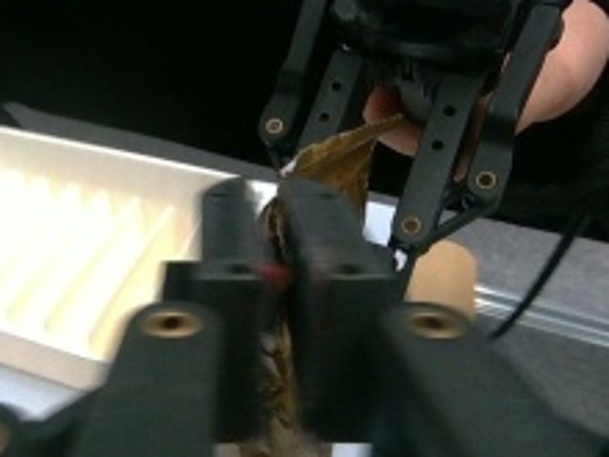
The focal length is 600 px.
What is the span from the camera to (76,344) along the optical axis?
0.325 metres

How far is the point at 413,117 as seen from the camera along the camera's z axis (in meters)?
0.207

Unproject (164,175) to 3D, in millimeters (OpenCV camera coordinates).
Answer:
(-98, -37, 409)

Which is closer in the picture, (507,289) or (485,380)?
(485,380)

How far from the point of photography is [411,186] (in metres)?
0.172

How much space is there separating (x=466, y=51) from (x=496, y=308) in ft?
4.354

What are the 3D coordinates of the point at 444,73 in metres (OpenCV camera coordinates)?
(0.039, -0.045, 0.180)

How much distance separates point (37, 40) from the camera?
1.305 meters

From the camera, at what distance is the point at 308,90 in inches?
7.36

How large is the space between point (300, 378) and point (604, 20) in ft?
0.708

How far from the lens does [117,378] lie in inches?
2.39

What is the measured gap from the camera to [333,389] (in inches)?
3.21

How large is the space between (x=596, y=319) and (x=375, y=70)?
1332mm

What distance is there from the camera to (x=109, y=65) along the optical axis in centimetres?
128.4

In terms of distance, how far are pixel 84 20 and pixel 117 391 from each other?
134.7cm

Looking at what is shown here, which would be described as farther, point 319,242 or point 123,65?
point 123,65

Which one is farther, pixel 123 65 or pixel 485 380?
pixel 123 65

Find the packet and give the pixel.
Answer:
[280, 342]
